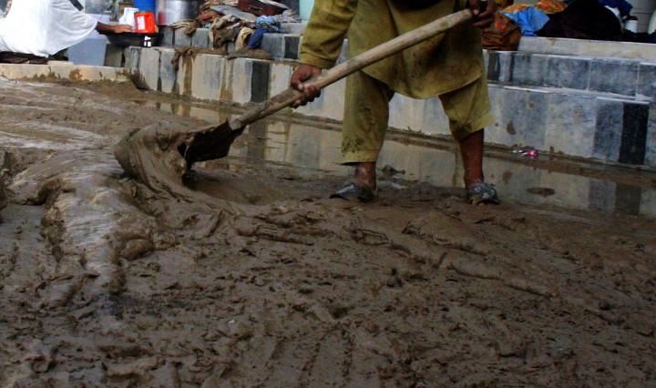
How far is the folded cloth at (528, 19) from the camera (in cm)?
699.6
